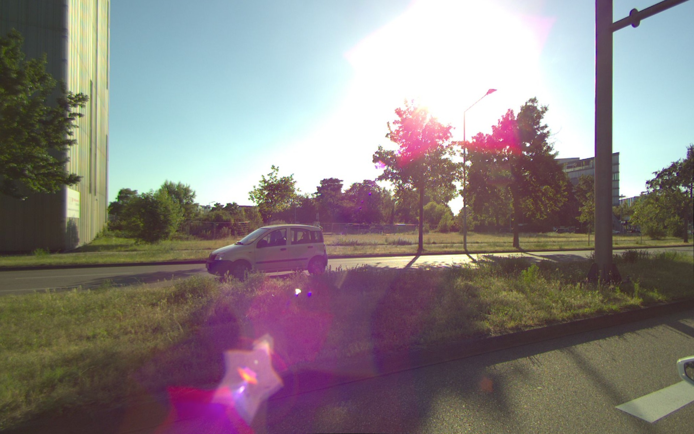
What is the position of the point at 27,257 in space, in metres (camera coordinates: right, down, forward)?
(-14.13, 1.60, 15.60)

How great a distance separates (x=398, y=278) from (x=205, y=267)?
792 centimetres

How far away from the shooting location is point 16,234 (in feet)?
62.5

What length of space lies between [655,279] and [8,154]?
22.5 metres

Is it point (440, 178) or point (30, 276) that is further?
point (440, 178)

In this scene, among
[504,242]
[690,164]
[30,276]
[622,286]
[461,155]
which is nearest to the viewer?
[622,286]

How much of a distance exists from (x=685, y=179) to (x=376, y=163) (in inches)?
1548

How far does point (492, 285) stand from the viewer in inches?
285

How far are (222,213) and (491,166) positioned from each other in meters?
31.5

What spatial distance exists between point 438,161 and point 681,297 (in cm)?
1553

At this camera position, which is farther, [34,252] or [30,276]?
[34,252]

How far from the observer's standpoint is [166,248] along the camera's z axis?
60.3 ft

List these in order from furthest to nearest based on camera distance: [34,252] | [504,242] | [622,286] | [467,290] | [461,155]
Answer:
[504,242] → [461,155] → [34,252] → [622,286] → [467,290]

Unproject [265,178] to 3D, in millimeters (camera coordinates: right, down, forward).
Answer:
(-4352, -2033, 18333)

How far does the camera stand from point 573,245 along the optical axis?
29190 mm

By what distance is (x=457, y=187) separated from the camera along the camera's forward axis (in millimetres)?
27012

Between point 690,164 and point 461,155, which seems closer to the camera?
point 461,155

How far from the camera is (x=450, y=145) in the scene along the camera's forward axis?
2101 cm

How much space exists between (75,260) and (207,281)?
1138 centimetres

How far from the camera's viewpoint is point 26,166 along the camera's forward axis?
1409cm

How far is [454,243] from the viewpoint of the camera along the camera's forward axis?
93.6ft

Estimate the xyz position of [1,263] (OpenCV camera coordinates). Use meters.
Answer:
(-12.52, 1.53, 12.82)

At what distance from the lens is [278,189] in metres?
18.3
